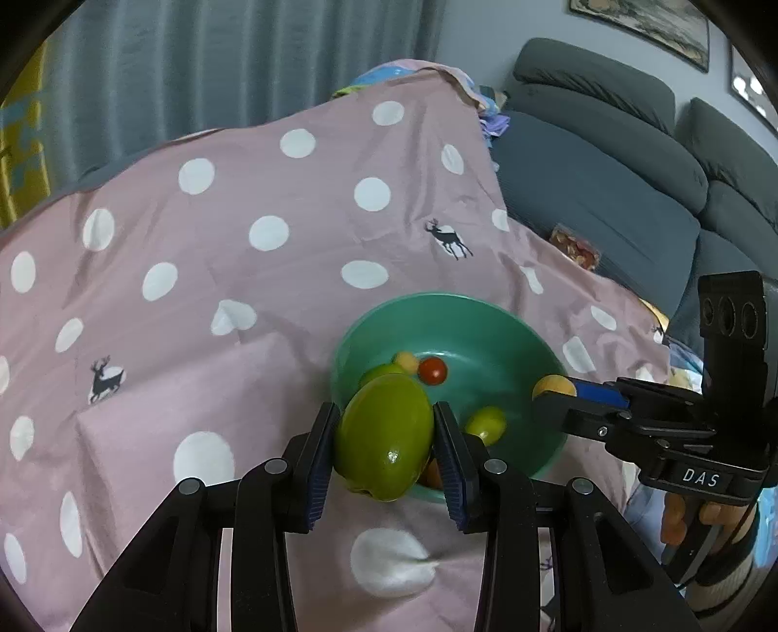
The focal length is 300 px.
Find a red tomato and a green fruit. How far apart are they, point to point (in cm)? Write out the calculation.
Red tomato: pixel (433, 372), depth ~ 30.3 cm
Green fruit: pixel (384, 430), depth ~ 9.5 cm
Gap in the image plane ~ 4.9 cm
Depth gap = 30.3 - 9.5 = 20.8 cm
Straight-line distance = sqrt(gap in the image plane**2 + depth gap**2) = sqrt(4.9**2 + 20.8**2) = 21.4 cm
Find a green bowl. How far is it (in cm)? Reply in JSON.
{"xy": [495, 359], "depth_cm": 31.9}
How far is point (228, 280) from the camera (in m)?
0.393
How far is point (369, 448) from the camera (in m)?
0.091
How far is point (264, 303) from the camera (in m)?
0.370
